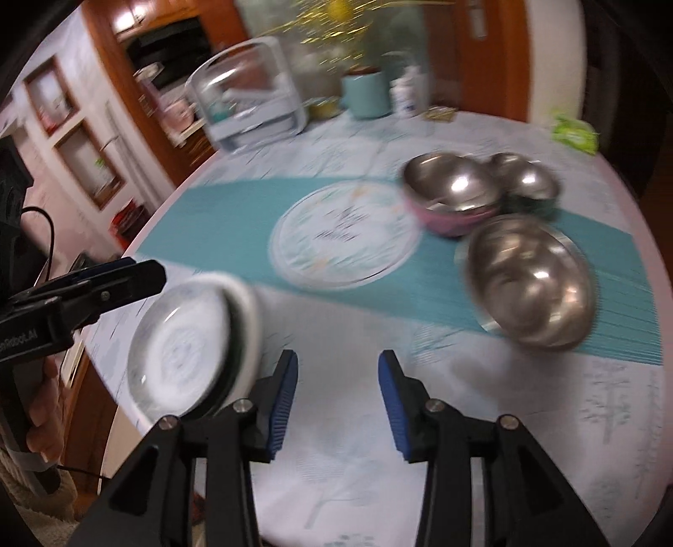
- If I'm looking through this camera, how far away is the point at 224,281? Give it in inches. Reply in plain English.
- Relative to the camera, the point at 224,281 sits at a depth of 11.8 in.
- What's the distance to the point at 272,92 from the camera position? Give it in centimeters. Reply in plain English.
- The z-distance from the camera to the point at 272,92 is 46.6 cm.
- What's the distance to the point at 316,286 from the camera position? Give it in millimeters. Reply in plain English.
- The camera is separated from the point at 316,286 by 287 mm.
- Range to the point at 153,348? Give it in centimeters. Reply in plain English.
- Measured from the camera, the point at 153,348 is 27.5 cm away.
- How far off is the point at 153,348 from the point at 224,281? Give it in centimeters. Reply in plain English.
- The distance of the point at 224,281 from the point at 153,348 is about 14.1 cm.
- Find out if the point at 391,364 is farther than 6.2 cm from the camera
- yes
